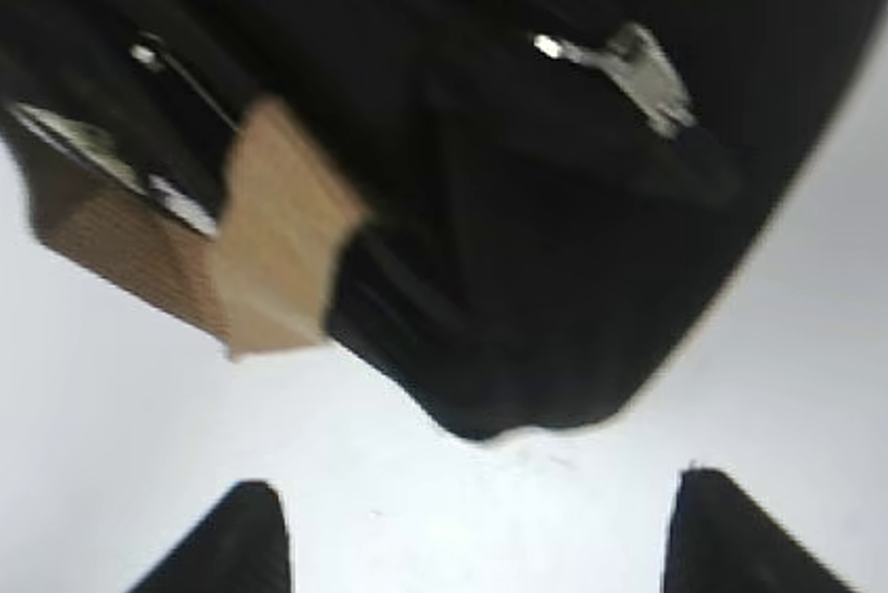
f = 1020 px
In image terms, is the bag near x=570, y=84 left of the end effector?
nope
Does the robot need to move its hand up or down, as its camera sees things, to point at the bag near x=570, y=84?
up
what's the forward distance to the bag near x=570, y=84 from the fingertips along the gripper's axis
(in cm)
20.4
